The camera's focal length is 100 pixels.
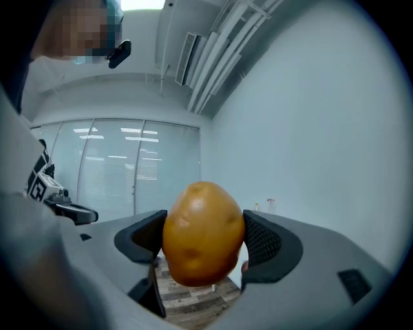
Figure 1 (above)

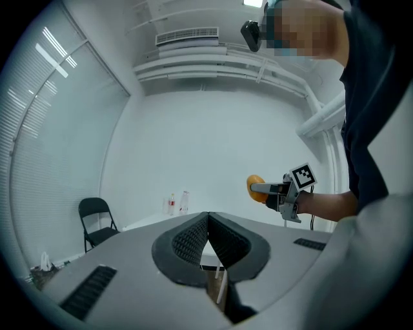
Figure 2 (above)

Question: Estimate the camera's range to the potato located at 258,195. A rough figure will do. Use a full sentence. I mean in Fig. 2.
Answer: The depth of the potato located at 258,195 is 0.3 m.

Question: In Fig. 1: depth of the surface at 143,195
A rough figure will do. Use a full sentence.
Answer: From the lens, the surface at 143,195 is about 1.4 m away.

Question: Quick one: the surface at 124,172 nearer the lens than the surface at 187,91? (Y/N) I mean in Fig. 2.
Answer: Y

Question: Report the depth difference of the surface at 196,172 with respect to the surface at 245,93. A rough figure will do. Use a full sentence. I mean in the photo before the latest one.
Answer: The range offset of the surface at 196,172 beyond the surface at 245,93 is 0.6 m.

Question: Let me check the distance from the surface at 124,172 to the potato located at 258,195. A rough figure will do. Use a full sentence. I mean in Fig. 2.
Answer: In the real scene, the surface at 124,172 and the potato located at 258,195 are separated by 1.7 m, point to point.

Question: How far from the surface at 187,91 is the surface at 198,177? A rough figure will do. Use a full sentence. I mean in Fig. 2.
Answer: The Euclidean distance from the surface at 198,177 to the surface at 187,91 measures 1.6 m.

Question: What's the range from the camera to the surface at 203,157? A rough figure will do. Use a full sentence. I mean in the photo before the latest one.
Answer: Seen from the camera, the surface at 203,157 lies at a depth of 1.9 m.

